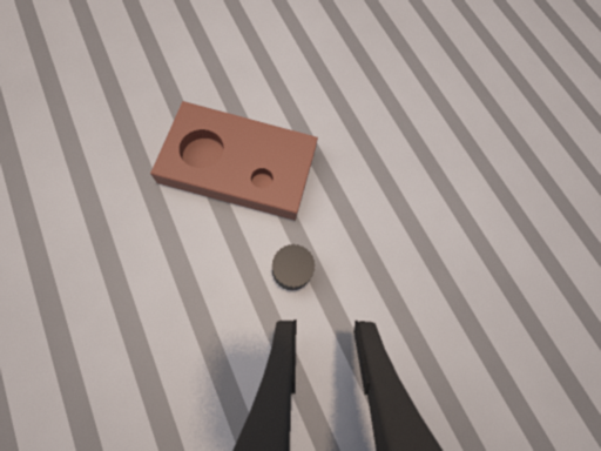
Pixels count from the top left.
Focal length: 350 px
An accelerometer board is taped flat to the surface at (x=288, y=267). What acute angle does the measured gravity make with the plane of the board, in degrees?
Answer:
90
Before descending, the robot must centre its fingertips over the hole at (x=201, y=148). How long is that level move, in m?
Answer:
0.100
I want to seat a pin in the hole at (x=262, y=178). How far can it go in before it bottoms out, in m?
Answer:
0.006
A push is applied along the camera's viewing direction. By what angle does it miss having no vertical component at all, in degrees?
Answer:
71
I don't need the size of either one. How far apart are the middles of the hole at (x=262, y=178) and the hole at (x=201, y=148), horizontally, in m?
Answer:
0.033
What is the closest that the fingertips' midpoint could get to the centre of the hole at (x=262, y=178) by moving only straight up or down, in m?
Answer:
0.074
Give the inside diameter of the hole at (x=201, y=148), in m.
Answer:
0.021
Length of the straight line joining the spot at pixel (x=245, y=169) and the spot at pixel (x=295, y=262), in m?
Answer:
0.051
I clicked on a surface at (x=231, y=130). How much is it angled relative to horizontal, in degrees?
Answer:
0
